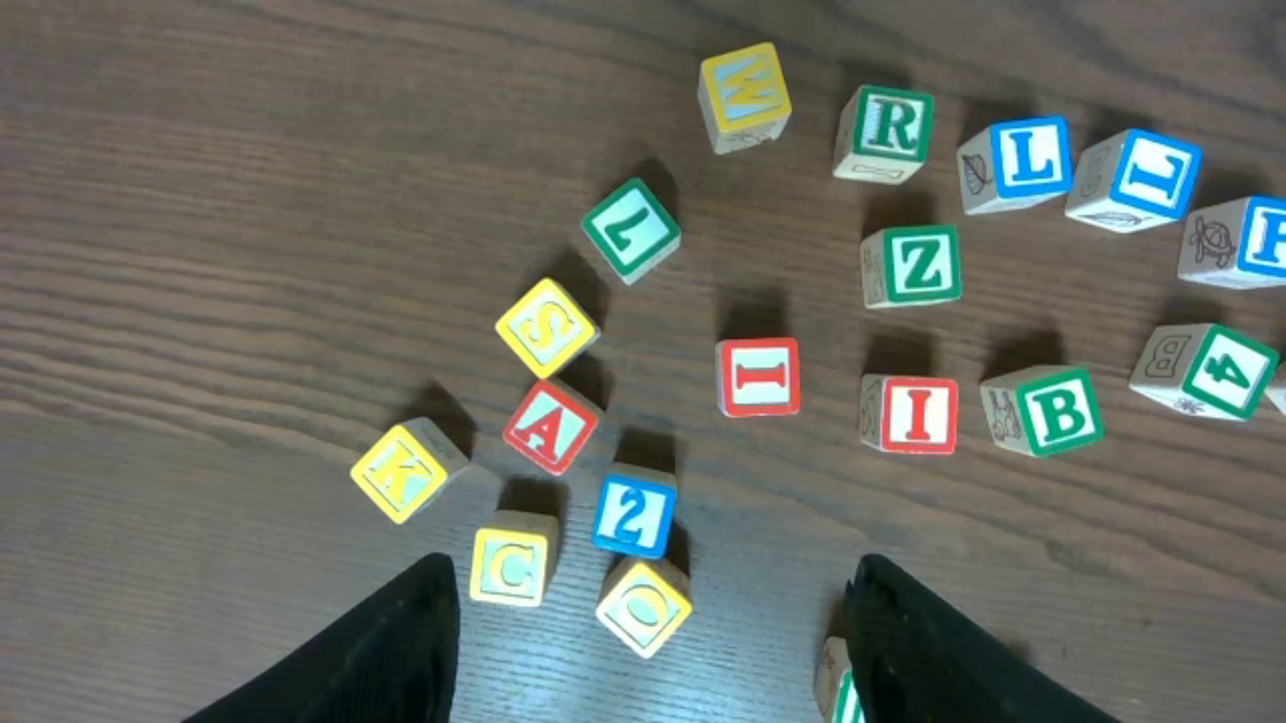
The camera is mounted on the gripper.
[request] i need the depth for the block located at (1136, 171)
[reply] 25.4 centimeters.
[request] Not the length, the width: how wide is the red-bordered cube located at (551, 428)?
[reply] About 3.1 centimeters, judging by the image.
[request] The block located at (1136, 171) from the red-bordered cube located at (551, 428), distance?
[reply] About 25.2 centimeters.
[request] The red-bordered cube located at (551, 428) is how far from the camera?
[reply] Looks like 26.1 centimeters.
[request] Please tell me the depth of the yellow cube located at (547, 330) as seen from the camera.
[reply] Estimated at 26.1 centimeters.
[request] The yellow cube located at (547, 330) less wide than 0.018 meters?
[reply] nope
